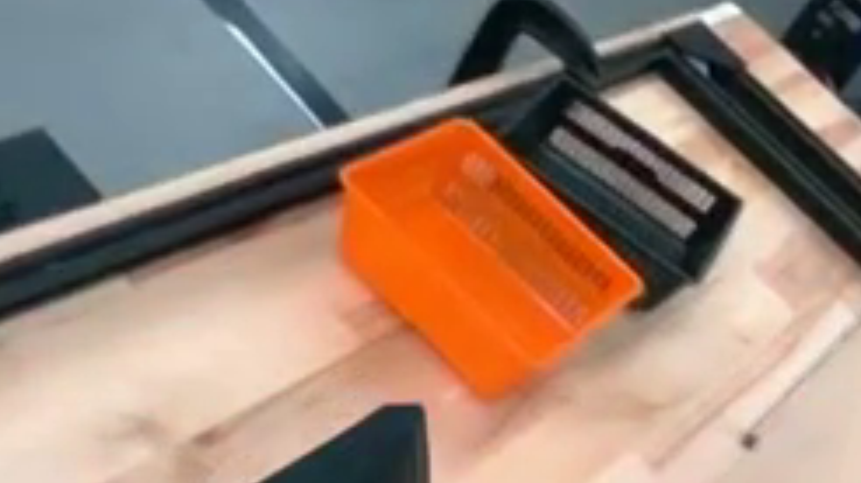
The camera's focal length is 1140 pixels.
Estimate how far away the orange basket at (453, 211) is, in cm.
65.3
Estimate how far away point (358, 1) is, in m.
2.281
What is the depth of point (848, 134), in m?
1.012
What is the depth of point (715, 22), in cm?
103.3
